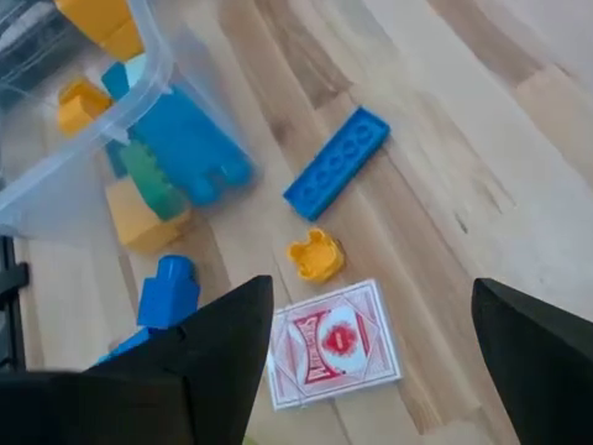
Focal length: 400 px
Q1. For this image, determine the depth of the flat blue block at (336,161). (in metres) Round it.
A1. 0.32 m, roughly.

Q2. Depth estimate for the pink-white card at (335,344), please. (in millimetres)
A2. Somewhere near 269 mm.

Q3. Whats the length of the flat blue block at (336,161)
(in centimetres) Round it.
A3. It's about 10 cm long.

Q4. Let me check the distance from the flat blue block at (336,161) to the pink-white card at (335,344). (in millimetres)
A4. 140 mm or so.

